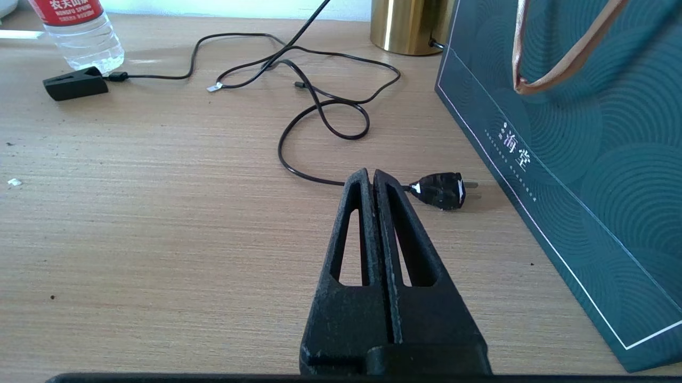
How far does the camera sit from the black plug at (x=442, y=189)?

28.9 cm

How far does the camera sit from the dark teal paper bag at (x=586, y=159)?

22.3 cm

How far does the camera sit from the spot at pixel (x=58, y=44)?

40.2 cm

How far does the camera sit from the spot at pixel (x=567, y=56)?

18.6 cm

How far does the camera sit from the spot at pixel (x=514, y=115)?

28.5 cm

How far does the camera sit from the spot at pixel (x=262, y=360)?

21.3 cm

